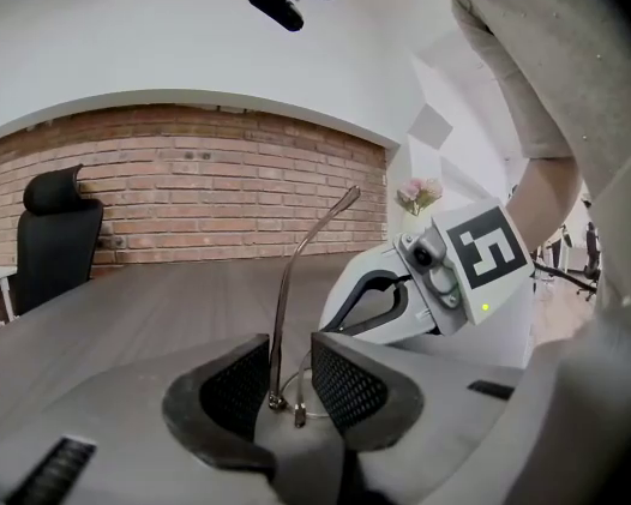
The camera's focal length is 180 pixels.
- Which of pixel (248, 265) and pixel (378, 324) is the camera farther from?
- Pixel (248, 265) is further.
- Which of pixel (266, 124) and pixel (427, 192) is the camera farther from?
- Pixel (266, 124) is further.
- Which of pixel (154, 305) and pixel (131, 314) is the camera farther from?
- Pixel (154, 305) is further.
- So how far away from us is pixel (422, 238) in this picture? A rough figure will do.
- About 15 centimeters.
